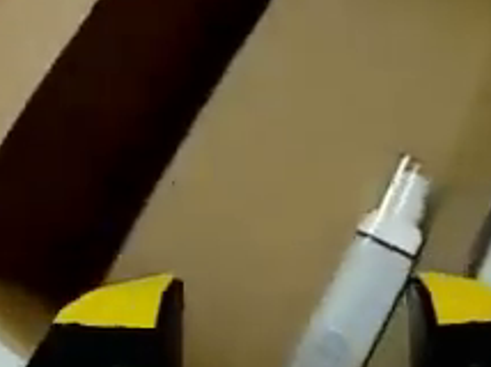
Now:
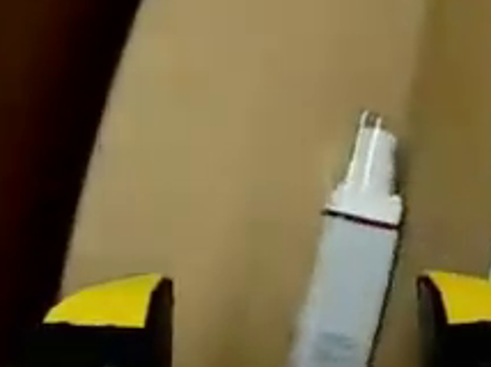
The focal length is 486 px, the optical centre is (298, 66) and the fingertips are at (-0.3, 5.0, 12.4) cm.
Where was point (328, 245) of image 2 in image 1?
[351, 260]
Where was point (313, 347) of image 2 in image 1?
[314, 344]
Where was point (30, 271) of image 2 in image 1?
[96, 232]
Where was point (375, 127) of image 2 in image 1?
[413, 171]
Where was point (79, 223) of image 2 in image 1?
[148, 206]
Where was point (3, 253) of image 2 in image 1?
[80, 206]
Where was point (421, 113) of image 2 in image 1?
[456, 167]
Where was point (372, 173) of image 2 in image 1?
[404, 208]
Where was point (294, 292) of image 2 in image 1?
[311, 295]
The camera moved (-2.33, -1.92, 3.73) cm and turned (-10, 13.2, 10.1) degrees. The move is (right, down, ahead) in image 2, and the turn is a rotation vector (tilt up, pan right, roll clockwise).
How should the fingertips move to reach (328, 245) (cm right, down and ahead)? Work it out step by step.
Same point in image 1: (351, 260)
Lens distortion: significant, but it mostly cancels in the depth
Without the rotation = (351, 260) rotated by (10, -13.2, -10.1) degrees = (263, 165)
Disparity in y = 165 - 245 = -80 px
Pixels from centre = 165 - 66 = 99 px
Depth = (focal length × move down - pixels from centre × move ahead) / disparity = (486 × (-1.92) - 99 × 3.73) / (-80) = (-933.12 - 369.27) / (-80) = -1302.39 / (-80) = 16.3 cm
Right of the camera ≈ 1.0 cm
Down from the camera ≈ 6.3 cm
From the fingertips = (right, down, depth) - fingertips = (1.0, 6.3, 16.3) - (-0.3, 5.0, 12.4) = (1.3, 1.3, 3.9) cm
Would the fingertips close on that exact spot? no
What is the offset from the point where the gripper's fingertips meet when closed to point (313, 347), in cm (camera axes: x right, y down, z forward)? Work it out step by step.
Same point in image 1: (314, 344)
Lens distortion: significant, but it mostly cancels in the depth
Without the rotation = (314, 344) rotated by (10, -13.2, -10.1) degrees = (243, 246)
Disparity in y = 246 - 347 = -101 px
Pixels from centre = 246 - 66 = 180 px
Depth = (focal length × move down - pixels from centre × move ahead) / disparity = (486 × (-1.92) - 180 × 3.73) / (-101) = (-933.12 - 671.4) / (-101) = -1604.52 / (-101) = 15.9 cm
Right of the camera ≈ 0.5 cm
Down from the camera ≈ 10.5 cm
From the fingertips = (right, down, depth) - fingertips = (0.5, 10.5, 15.9) - (-0.3, 5.0, 12.4) = (0.8, 5.5, 3.5) cm
Would the fingertips close on that exact spot? no
